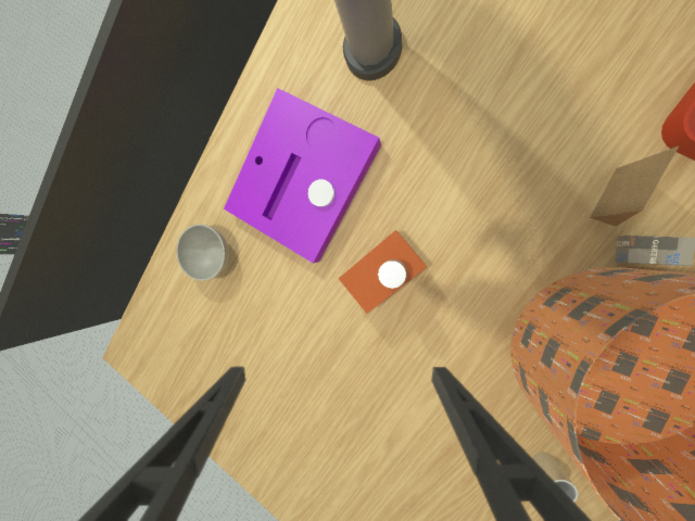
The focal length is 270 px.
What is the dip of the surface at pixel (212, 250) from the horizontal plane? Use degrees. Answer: 1°
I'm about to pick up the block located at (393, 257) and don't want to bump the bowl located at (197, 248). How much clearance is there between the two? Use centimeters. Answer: 20.8 cm
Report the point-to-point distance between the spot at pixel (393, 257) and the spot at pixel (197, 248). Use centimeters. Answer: 37.2 cm
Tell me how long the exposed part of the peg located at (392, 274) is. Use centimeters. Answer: 4.4 cm
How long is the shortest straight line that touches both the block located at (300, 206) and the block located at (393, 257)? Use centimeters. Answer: 5.3 cm
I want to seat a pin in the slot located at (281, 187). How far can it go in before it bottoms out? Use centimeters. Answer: 1.9 cm
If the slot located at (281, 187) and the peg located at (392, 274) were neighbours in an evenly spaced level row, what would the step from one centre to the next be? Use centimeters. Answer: 22.7 cm
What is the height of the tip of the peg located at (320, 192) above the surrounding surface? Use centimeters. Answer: 0.8 cm
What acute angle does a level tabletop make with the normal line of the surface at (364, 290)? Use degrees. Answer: 90°
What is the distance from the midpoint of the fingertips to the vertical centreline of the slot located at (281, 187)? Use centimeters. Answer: 22.9 cm
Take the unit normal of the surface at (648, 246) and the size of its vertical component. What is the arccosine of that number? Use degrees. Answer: 0°
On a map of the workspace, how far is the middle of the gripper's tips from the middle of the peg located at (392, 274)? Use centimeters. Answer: 0.8 cm
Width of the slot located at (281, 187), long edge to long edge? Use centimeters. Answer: 1.9 cm
